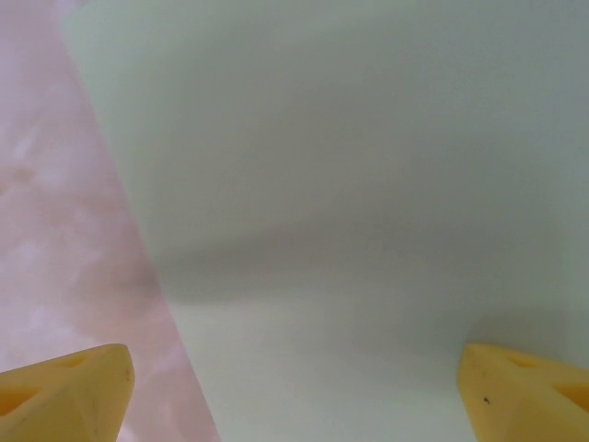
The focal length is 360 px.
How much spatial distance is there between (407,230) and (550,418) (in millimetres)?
45

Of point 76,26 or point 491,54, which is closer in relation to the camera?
point 491,54

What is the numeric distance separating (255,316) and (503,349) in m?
0.063

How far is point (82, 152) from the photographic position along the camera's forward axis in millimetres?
105

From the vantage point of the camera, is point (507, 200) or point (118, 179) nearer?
point (507, 200)

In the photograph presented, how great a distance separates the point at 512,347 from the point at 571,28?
73mm

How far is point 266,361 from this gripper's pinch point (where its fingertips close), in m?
0.014

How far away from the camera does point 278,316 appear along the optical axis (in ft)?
0.329

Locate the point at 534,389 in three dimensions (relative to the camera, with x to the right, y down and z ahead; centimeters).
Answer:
(4.4, 3.1, 6.6)

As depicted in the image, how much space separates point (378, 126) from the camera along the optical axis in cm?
8.7

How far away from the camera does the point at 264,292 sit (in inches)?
3.94

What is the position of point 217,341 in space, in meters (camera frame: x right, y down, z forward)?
(-0.023, 0.034, 0.106)

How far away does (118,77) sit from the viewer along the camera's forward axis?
9.9 centimetres

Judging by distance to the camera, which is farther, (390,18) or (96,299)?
(96,299)

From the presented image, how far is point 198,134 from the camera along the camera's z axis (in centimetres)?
9.7

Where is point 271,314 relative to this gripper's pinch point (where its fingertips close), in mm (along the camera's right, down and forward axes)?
(-7, -10, 7)

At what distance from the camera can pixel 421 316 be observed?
0.092m

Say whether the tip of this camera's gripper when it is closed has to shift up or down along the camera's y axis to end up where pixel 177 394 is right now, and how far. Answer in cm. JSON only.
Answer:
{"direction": "down", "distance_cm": 1.7}

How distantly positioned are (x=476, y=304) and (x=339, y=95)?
61 millimetres

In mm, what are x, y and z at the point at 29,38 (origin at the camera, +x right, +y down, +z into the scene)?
(-76, -54, 103)

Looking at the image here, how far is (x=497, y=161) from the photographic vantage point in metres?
0.082

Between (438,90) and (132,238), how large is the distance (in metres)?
0.091

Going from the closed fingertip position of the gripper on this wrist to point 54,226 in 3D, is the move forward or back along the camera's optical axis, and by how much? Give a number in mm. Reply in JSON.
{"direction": "forward", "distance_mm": 19}

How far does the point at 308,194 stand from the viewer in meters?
0.093

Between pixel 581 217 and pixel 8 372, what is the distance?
128mm
